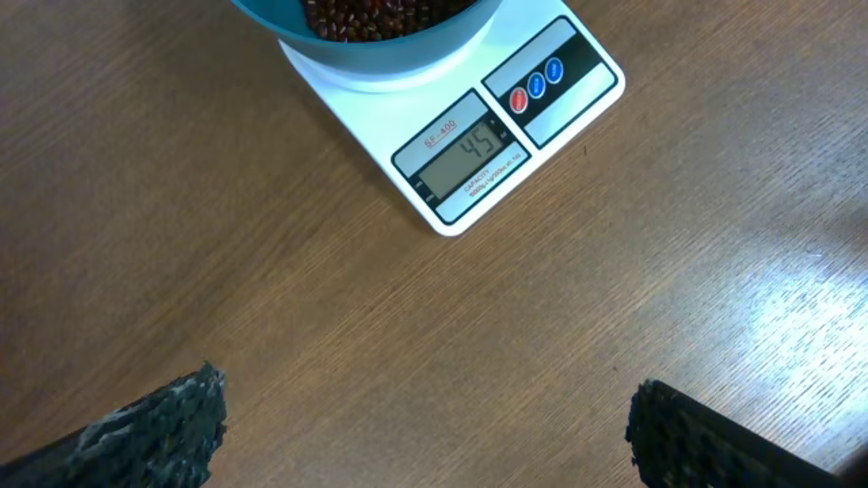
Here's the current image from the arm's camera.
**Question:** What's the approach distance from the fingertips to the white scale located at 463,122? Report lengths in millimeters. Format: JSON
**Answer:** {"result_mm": 203}

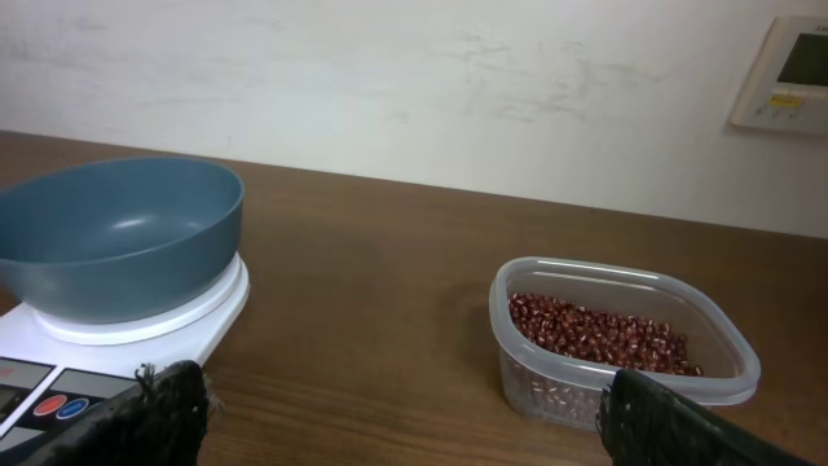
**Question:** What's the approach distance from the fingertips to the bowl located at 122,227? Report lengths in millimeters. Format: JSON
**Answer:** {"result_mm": 261}

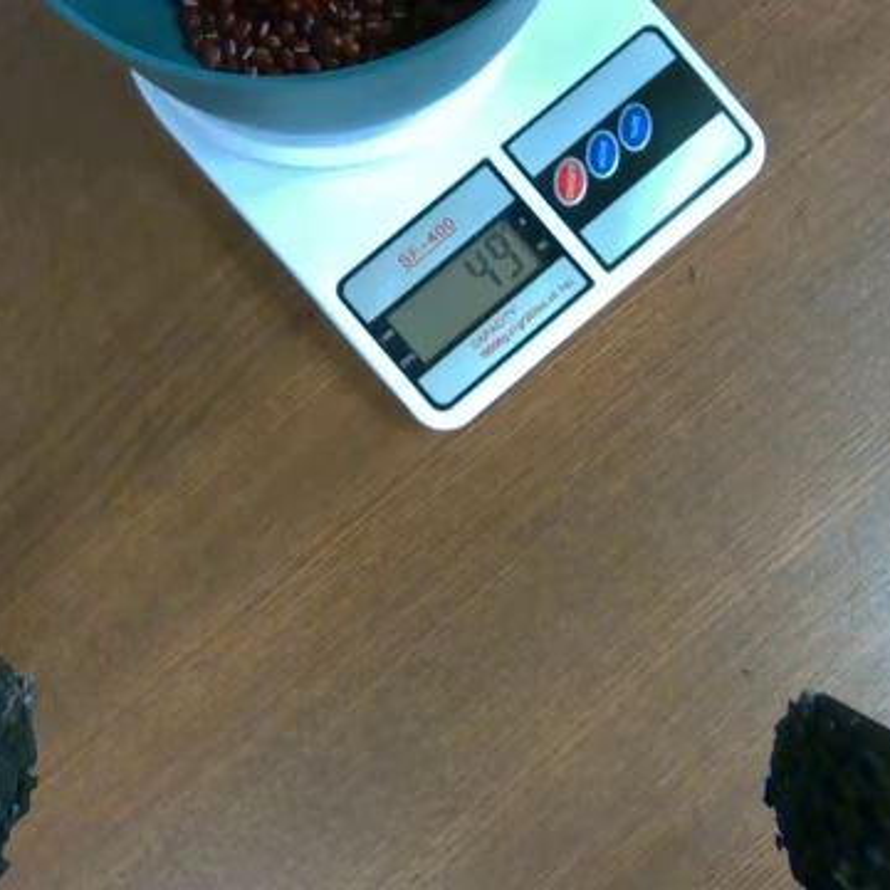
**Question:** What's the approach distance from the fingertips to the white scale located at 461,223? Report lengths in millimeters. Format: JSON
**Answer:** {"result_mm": 202}

